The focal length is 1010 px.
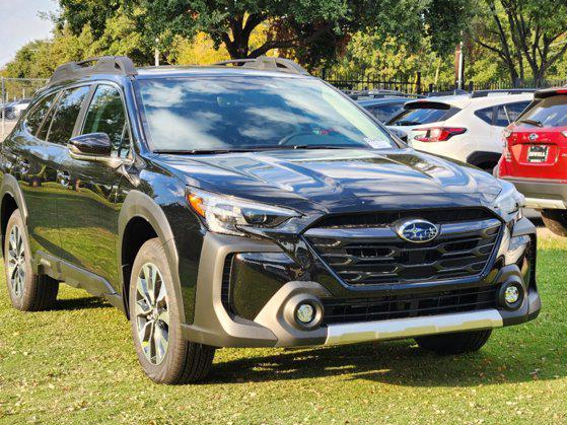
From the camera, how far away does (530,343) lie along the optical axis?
6436 mm

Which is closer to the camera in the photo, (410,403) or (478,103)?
(410,403)

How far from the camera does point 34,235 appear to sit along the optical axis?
7.43 m

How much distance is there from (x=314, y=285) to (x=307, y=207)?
38 centimetres

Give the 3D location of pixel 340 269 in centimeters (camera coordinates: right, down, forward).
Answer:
(27, 27, 489)

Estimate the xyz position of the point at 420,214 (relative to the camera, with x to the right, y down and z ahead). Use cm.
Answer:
(68, 1, 502)

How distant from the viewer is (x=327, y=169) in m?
5.39

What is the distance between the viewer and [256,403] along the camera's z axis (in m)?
5.08

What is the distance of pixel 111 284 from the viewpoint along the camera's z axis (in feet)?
20.2

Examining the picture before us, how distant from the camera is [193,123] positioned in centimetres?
604

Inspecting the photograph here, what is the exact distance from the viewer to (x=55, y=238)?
23.0ft

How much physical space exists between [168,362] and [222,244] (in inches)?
33.9

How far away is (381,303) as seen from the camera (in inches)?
197

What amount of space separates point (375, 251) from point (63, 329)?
304cm

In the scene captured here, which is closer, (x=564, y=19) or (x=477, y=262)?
(x=477, y=262)

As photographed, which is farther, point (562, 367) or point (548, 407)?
point (562, 367)

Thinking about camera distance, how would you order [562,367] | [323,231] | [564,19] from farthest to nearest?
[564,19], [562,367], [323,231]

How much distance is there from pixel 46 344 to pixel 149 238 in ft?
4.70

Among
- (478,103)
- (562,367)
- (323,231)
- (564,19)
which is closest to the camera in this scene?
(323,231)

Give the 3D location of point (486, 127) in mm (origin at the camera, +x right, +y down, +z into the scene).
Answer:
(2821, -1185, 14107)

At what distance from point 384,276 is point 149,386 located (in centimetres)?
145

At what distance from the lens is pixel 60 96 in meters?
7.60

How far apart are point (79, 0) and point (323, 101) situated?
24.6 m
